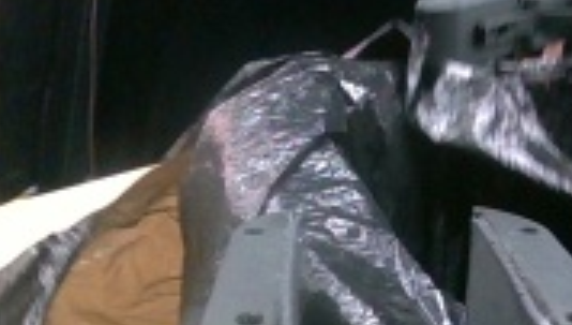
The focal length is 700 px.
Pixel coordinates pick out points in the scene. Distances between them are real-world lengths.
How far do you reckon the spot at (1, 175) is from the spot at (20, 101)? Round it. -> 0.2 m
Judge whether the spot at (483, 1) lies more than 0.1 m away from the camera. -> yes
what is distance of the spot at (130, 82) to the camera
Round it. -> 1.8 m
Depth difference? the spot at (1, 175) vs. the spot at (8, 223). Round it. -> 1.1 m
